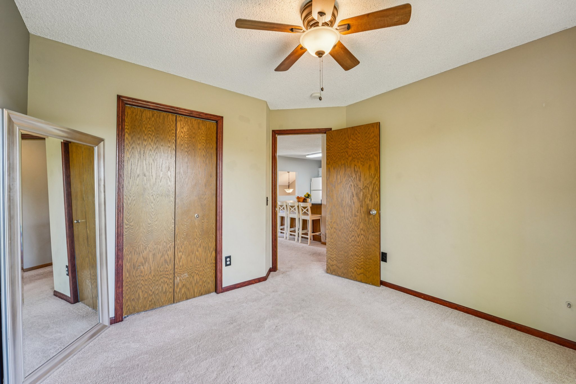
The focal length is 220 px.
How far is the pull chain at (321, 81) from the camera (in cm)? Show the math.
Edges: (321, 57), (321, 100)
Actual size ≈ 29.0 cm
Size in the image = 100 − 57 = 43 px
Distance from the camera = focal length × actual size / size in the image = 220 × 29.0 / 43 = 148.4 cm
